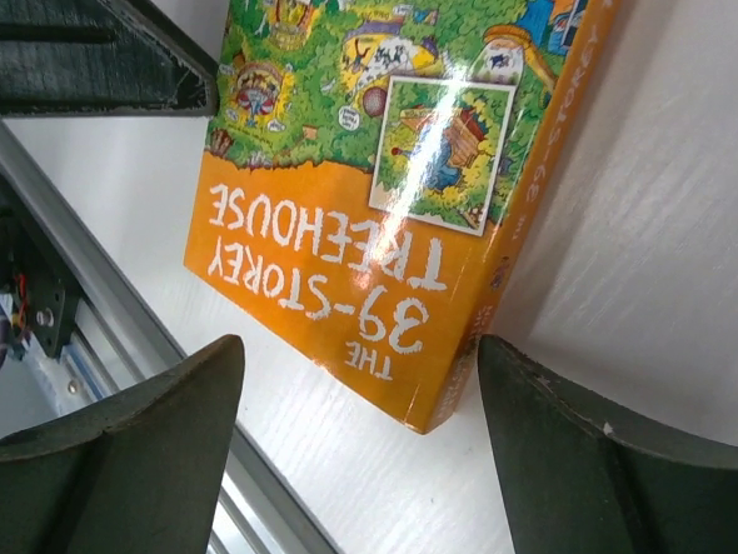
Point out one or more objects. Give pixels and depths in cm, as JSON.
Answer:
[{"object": "book", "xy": [348, 164], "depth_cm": 15.3}]

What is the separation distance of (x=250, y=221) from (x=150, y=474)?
0.114m

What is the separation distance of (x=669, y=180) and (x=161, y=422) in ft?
0.418

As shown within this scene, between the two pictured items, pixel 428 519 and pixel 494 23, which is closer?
pixel 494 23

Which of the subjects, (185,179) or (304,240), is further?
(185,179)

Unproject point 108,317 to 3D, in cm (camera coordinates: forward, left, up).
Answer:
(31.6, 16.9, -2.6)

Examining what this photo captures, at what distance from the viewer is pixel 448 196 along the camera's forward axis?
132 mm

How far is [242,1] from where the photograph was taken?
0.573 ft

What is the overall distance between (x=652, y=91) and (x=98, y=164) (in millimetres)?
305

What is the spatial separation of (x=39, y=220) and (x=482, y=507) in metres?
0.368

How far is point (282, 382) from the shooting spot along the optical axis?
0.220 meters

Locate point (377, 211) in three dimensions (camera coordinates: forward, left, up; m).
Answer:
(0.148, -0.002, 0.020)

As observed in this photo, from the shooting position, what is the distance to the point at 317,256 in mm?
165

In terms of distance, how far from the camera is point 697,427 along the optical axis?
4.79 inches

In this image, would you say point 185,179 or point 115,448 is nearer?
point 115,448

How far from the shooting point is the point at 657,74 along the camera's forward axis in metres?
0.119

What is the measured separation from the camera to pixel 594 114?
0.424 ft

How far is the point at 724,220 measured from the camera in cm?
11.4
